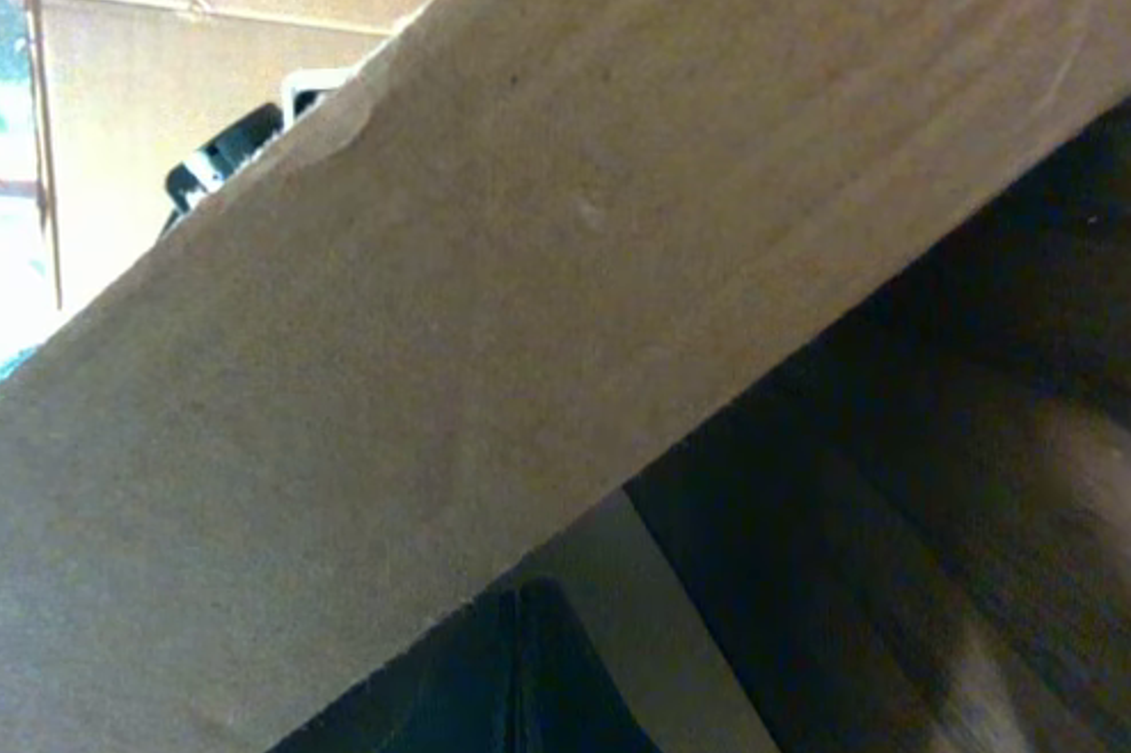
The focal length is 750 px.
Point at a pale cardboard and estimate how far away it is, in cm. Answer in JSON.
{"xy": [655, 145], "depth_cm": 5.3}
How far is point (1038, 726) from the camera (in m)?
0.069
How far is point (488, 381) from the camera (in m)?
0.058
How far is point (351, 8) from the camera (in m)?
0.879
